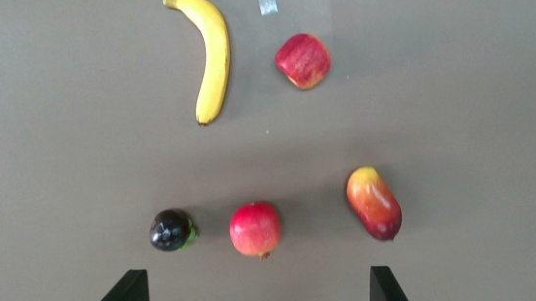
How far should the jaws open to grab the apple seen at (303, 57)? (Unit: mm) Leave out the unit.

66

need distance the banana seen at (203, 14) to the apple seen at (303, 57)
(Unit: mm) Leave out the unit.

153

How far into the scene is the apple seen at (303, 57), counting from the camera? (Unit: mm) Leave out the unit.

505

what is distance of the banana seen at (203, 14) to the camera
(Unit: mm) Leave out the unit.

521

